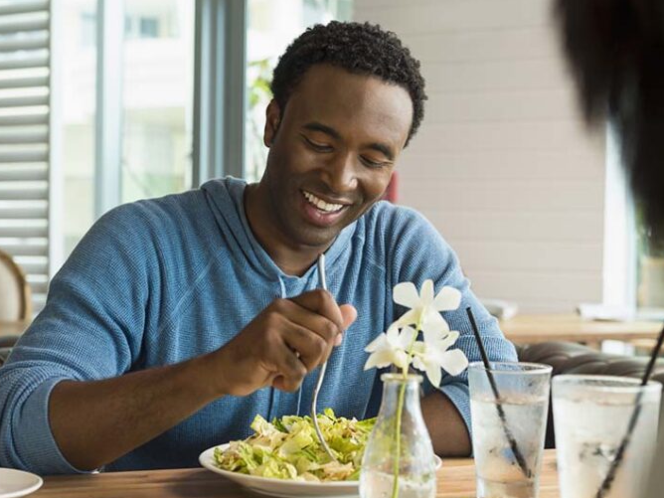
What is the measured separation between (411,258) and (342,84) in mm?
352

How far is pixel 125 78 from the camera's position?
5658mm

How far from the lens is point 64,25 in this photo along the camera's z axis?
5.56 metres

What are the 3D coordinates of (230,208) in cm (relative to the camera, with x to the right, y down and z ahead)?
(-17, -7, 182)

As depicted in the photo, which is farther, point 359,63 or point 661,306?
point 661,306

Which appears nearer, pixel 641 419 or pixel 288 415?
pixel 641 419

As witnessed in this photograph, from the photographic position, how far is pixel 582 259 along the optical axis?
190 inches

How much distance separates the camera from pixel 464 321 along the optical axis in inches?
69.1

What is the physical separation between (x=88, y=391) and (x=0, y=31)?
4.62 m

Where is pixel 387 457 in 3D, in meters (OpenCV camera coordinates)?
(0.05, 0.20, 1.02)

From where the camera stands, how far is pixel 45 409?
4.58 feet

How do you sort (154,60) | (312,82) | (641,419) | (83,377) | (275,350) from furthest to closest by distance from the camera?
(154,60) → (312,82) → (83,377) → (275,350) → (641,419)

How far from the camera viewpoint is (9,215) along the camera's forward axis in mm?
5629

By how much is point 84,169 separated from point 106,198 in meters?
0.21

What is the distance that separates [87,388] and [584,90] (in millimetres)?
1064

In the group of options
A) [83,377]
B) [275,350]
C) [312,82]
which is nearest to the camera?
[275,350]

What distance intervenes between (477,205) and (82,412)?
12.4 ft

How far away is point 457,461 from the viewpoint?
152 cm

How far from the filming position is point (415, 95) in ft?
6.01

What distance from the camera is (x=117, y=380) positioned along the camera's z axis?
1403mm

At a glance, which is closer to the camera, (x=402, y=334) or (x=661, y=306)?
(x=402, y=334)

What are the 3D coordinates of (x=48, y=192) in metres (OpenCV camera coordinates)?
(-1.48, -0.30, 5.54)

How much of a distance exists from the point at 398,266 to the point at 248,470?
28.3 inches
